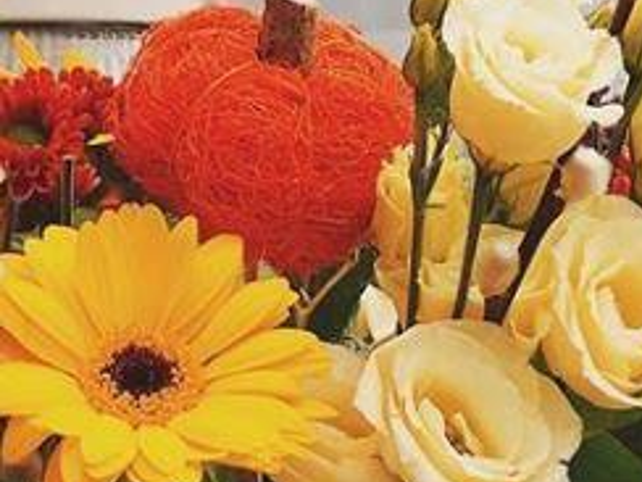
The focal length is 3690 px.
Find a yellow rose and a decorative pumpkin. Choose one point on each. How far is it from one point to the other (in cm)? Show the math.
Yellow rose: at (472, 422), depth: about 82.4 cm
Decorative pumpkin: at (264, 127), depth: about 83.9 cm
Offset across the image: about 8.3 cm
Depth offset = 83.9 - 82.4 = 1.5 cm
Straight-line distance = sqrt(offset across the image^2 + depth offset^2) = sqrt(8.3^2 + 1.5^2) = 8.4 cm
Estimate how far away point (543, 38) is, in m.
0.838
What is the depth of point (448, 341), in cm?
83.1
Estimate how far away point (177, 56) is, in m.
0.854
